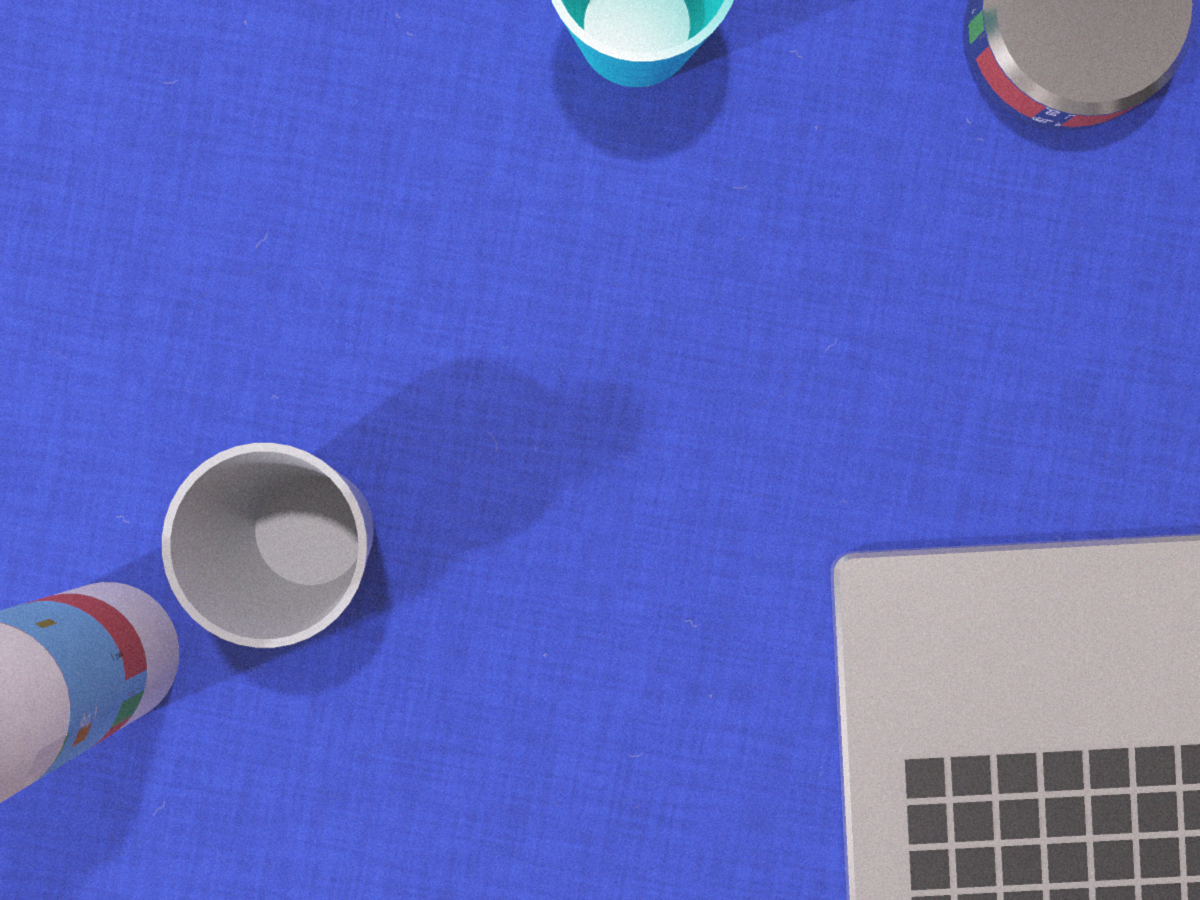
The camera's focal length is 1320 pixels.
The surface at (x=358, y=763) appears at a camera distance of 56 cm.
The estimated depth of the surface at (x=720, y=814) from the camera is 56 cm.
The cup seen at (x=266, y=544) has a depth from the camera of 55 cm.
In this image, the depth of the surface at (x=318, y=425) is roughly 55 cm.
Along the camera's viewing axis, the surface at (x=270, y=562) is 55 cm out.
